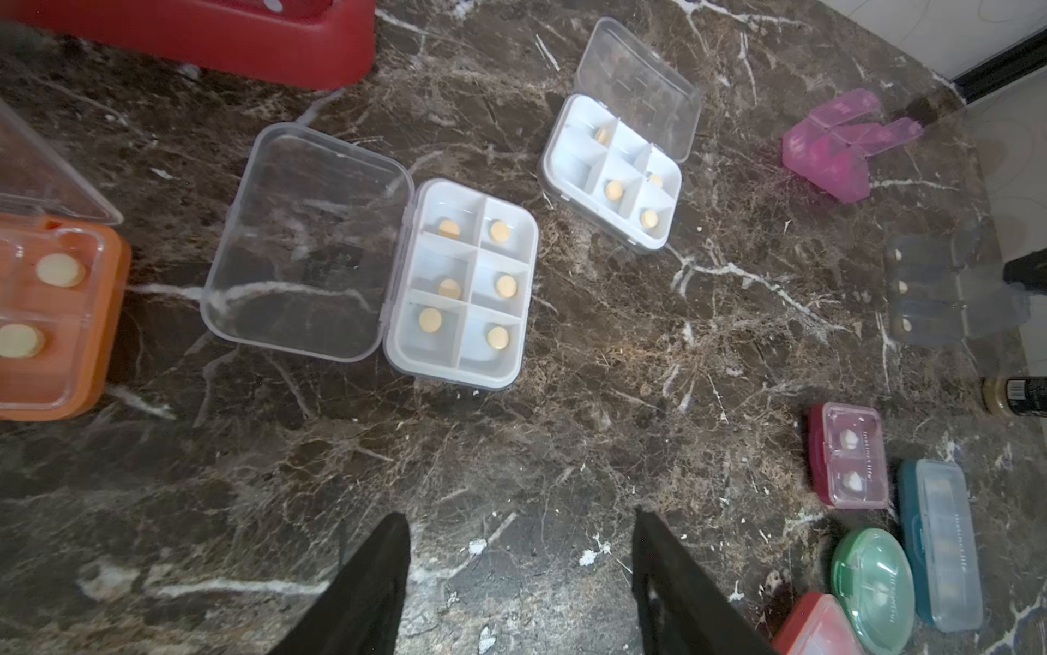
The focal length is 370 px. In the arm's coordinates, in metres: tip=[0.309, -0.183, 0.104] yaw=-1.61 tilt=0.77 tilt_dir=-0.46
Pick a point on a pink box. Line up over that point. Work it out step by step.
Pink box: at (848, 460)
Spot straight below the gripper: (448, 479)
Gap right in the picture ≈ 0.285 m
Gap up in the picture ≈ -0.001 m
Picture right, in the arm's axes = (cos(yaw), sin(yaw)) = (cos(-1.61), sin(-1.61)) = (-0.039, -0.999)
Picture up, in the arm's axes = (-sin(yaw), cos(yaw)) = (0.999, -0.039)
Move = gap right × picture right + gap up × picture up = 0.285 × (-0.039, -0.999) + (-0.001) × (0.999, -0.039) = (-0.012, -0.285) m
New position = tip + move = (0.309, -0.183) + (-0.012, -0.285) = (0.297, -0.468) m
Distance to move = √((-0.012)² + (-0.285)²) = 0.285 m
Lined up before moving (within 0.02 m)? 0.285 ≥ 0.02, so no
